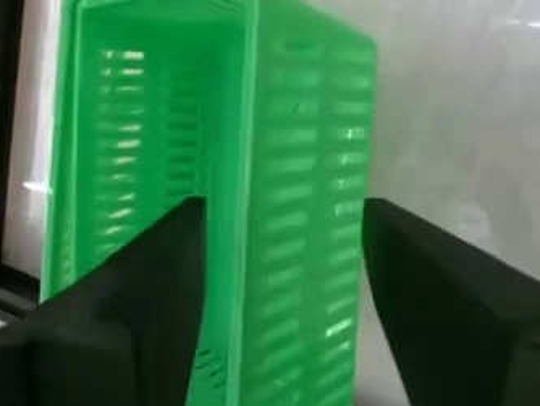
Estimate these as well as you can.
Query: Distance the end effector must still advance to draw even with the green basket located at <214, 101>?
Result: Roughly 116mm.
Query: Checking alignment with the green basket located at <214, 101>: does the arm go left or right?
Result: Left.
